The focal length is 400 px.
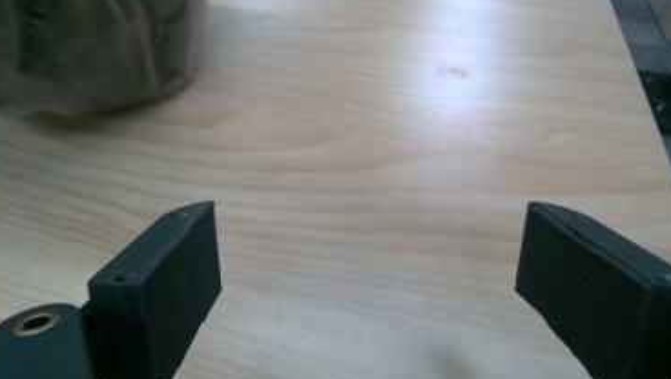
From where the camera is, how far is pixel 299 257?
14.6 centimetres

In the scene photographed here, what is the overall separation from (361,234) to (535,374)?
2.85 inches

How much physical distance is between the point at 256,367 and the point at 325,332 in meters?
0.02

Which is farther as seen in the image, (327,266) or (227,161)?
(227,161)

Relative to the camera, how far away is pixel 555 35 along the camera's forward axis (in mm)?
243

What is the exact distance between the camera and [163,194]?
16.4cm

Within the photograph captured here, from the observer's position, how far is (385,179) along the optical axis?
170 mm

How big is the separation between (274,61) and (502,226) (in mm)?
151

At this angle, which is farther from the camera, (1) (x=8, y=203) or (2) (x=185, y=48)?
(2) (x=185, y=48)

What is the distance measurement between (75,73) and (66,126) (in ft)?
0.11

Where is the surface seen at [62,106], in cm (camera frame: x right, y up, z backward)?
(-12.3, 3.7, -17.8)

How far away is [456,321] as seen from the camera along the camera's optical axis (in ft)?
0.43

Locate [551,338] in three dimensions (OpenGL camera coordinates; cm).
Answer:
(7.0, -4.8, -12.6)

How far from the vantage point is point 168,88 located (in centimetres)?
20.2

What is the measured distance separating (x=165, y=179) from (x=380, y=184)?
92 millimetres

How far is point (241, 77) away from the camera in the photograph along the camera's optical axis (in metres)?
0.22

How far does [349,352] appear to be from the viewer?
12.4cm

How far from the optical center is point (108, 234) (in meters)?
0.15

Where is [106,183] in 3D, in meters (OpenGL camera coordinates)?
(-0.097, 0.003, -0.168)

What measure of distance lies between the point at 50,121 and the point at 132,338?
17.9 centimetres

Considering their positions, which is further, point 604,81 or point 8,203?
point 604,81

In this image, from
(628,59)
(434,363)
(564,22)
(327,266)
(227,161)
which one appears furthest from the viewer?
(564,22)

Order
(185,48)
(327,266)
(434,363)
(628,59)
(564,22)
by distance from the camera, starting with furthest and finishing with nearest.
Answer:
(564,22)
(628,59)
(185,48)
(327,266)
(434,363)
